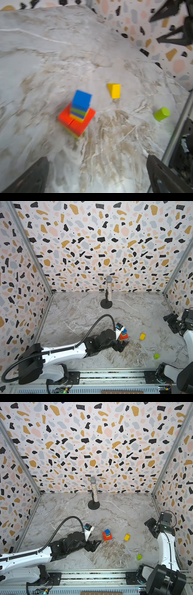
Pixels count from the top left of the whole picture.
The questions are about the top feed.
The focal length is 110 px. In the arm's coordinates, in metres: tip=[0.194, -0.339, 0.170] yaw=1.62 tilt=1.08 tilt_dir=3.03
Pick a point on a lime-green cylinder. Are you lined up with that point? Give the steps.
Lime-green cylinder: at (161, 113)
Spot straight below the gripper: (75, 173)
Error right in the image ≈ 0.238 m
Error up in the image ≈ 0.141 m
Image right, in the arm's axes = (cos(yaw), sin(yaw)) = (cos(1.62), sin(1.62)) = (-0.049, 0.999)
Image up, in the arm's axes = (-sin(yaw), cos(yaw)) = (-0.999, -0.049)
Move = error right · image right + error up · image up = 0.238 · (-0.049, 0.999) + 0.141 · (-0.999, -0.049) = (-0.153, 0.231) m
Goal = tip + move = (0.194, -0.339) + (-0.153, 0.231) = (0.041, -0.108) m
Length of the move = √((-0.153)² + 0.231²) = 0.277 m
Lined up (within 0.02 m)? 0.277 ≥ 0.02, so no
